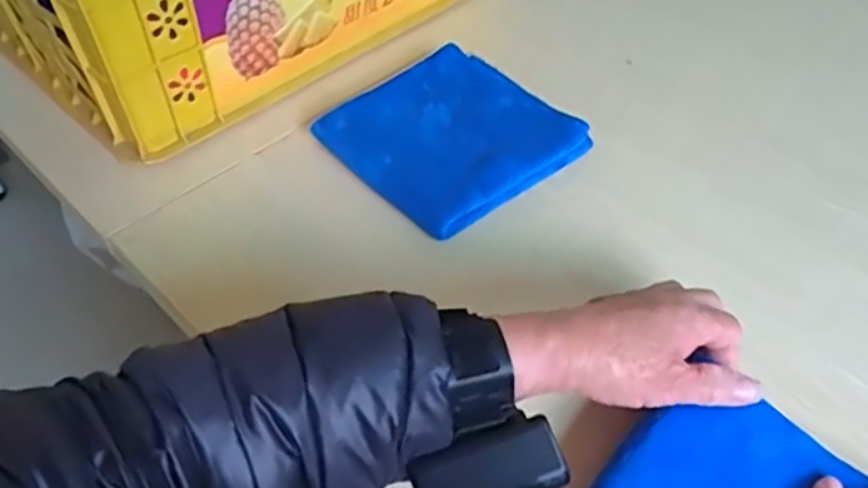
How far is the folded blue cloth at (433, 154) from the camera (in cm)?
59.7
